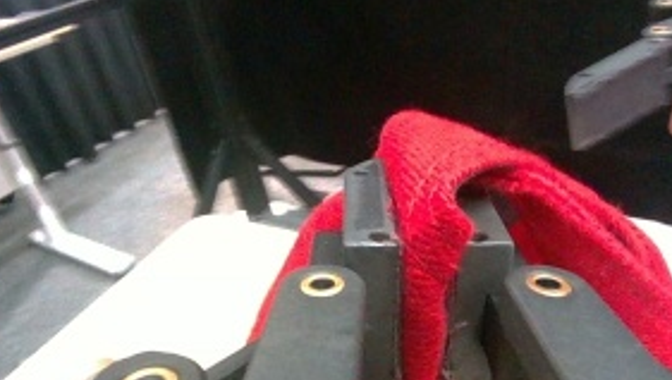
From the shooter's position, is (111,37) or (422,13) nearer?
(422,13)

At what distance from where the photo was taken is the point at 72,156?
235.7 cm

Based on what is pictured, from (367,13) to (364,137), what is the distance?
36.7 cm

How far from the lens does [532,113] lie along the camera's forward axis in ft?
3.925

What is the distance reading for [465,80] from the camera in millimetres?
1241

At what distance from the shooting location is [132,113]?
101.50 inches

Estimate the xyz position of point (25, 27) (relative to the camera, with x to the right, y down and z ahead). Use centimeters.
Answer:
(-66.4, -34.9, 113.0)

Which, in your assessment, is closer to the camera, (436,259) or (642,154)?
(436,259)

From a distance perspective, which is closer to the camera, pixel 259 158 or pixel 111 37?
pixel 259 158

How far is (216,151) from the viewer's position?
5.422 feet

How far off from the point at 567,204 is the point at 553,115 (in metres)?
1.190

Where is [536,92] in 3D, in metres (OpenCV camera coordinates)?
(0.458, -0.224, 1.162)

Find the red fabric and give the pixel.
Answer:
(567,233)

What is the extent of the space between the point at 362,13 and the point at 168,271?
2.962 feet

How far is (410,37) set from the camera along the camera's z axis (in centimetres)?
125.5

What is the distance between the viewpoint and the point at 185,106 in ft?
5.145

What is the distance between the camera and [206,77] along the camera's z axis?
1.520 m

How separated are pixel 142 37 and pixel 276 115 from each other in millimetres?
446
